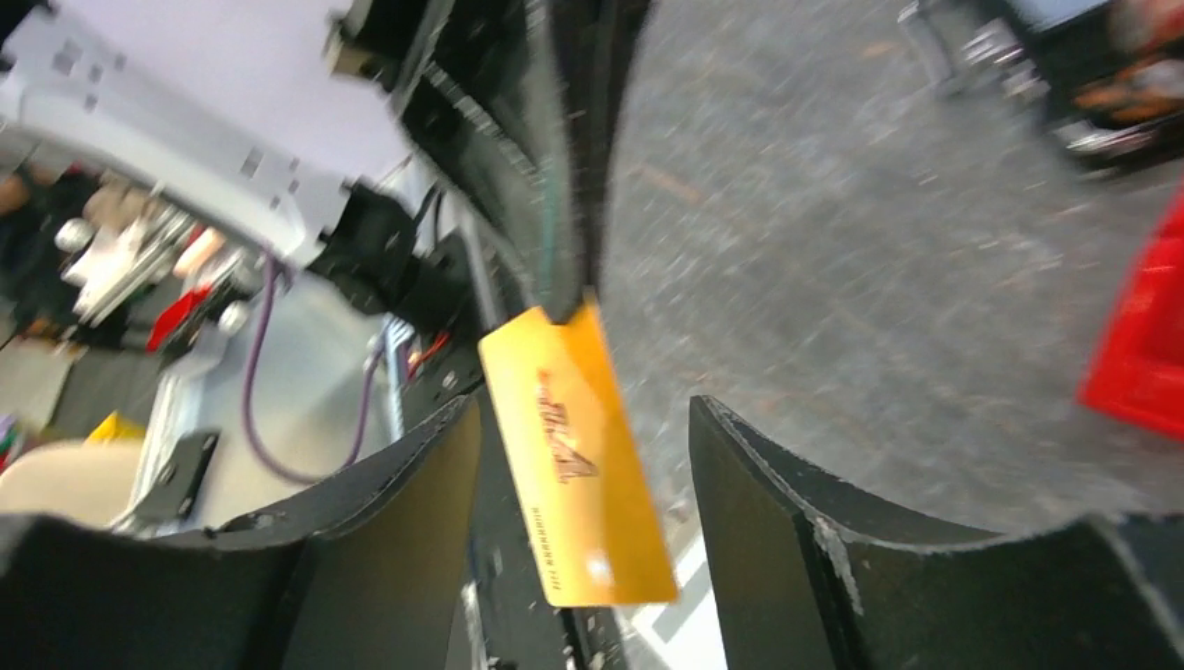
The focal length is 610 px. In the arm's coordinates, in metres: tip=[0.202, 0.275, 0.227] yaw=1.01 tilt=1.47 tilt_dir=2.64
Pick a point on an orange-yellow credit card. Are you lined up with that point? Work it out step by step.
Orange-yellow credit card: pixel (594, 526)
Where the gripper would land if lowered vertically: (606, 422)
Offset right in the picture ≈ -0.012 m
Offset up in the picture ≈ -0.022 m
Picture right, in the arm's axes = (cos(yaw), sin(yaw)) = (cos(1.01), sin(1.01)) = (0.532, 0.847)
Picture up, in the arm's axes = (-sin(yaw), cos(yaw)) = (-0.847, 0.532)
Move = offset right × picture right + offset up × picture up = -0.012 × (0.532, 0.847) + (-0.022) × (-0.847, 0.532) = (0.012, -0.022) m
Target = tip + move = (0.202, 0.275) + (0.012, -0.022) = (0.214, 0.253) m
Length of the move = √(0.012² + (-0.022)²) = 0.025 m
Lined up (within 0.02 m)? 0.025 ≥ 0.02, so no
